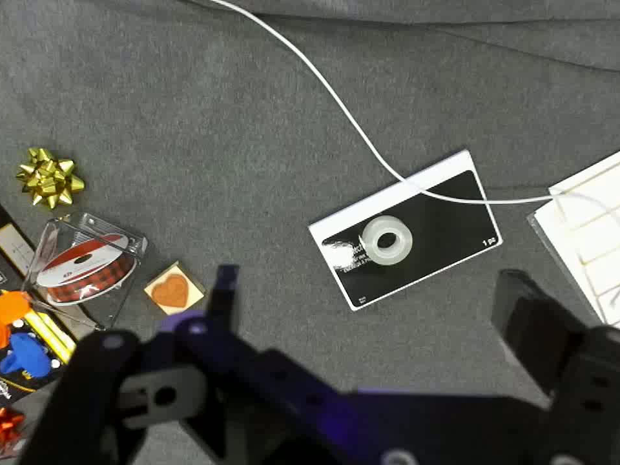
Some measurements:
The translucent roll @ (401, 247) closer than 30 centimeters to the lens?
no

The small heart block @ (175, 288) is how far from the camera? Report lengths in centimeters.
54.7 centimeters

hey which is further back, the flat black-and-white box @ (441, 236) or the plaid ribbon spool @ (88, 274)
the flat black-and-white box

